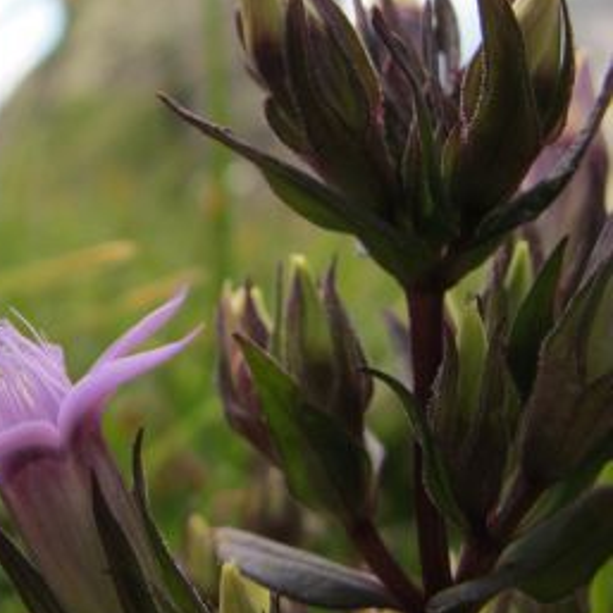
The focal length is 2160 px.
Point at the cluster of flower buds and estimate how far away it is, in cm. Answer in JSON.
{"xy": [301, 389], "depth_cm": 17.0}
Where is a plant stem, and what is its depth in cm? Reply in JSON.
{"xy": [432, 525], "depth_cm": 16.8}
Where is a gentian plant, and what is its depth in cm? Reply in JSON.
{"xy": [67, 511], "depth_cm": 16.6}
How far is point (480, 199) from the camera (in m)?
0.17
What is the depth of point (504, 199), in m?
0.17
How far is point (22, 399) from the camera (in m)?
0.17
